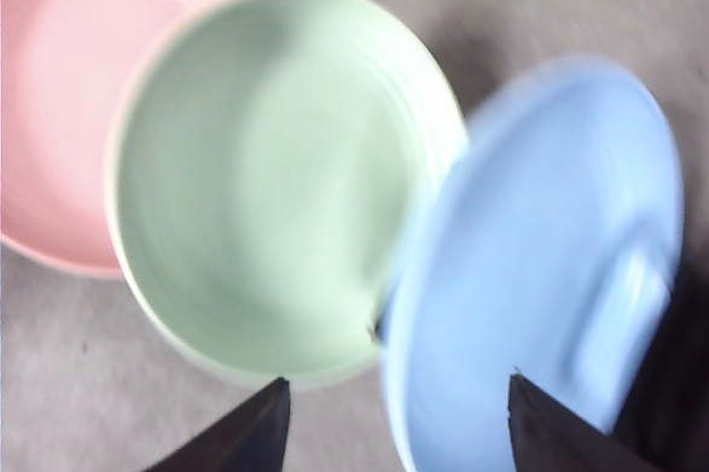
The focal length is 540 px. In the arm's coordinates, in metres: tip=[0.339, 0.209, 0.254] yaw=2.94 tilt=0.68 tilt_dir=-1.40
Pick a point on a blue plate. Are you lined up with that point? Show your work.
Blue plate: pixel (538, 272)
Where the gripper would land if lowered straight down: (477, 401)
Offset right in the picture ≈ 0.029 m
Offset up in the picture ≈ 0.061 m
Picture right, in the arm's axes = (cos(yaw), sin(yaw)) = (cos(2.94), sin(2.94)) = (-0.980, 0.200)
Picture up, in the arm's axes = (-sin(yaw), cos(yaw)) = (-0.200, -0.980)
Move = offset right × picture right + offset up × picture up = 0.029 × (-0.980, 0.200) + 0.061 × (-0.200, -0.980) = (-0.041, -0.054) m
Goal = tip + move = (0.339, 0.209) + (-0.041, -0.054) = (0.298, 0.155) m
Distance to move = √((-0.041)² + (-0.054)²) = 0.068 m
Lined up (within 0.02 m)? 0.068 ≥ 0.02, so no
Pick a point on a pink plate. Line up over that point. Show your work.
Pink plate: pixel (79, 33)
Where the gripper would land if lowered straight down: (477, 401)
Offset right in the picture ≈ -0.240 m
Offset up in the picture ≈ 0.221 m
Picture right, in the arm's axes = (cos(yaw), sin(yaw)) = (cos(2.94), sin(2.94)) = (-0.980, 0.200)
Picture up, in the arm's axes = (-sin(yaw), cos(yaw)) = (-0.200, -0.980)
Move = offset right × picture right + offset up × picture up = -0.240 × (-0.980, 0.200) + 0.221 × (-0.200, -0.980) = (0.191, -0.265) m
Goal = tip + move = (0.339, 0.209) + (0.191, -0.265) = (0.530, -0.056) m
Distance to move = √(0.191² + (-0.265)²) = 0.327 m
Lined up before moving (within 0.02 m)? 0.327 ≥ 0.02, so no
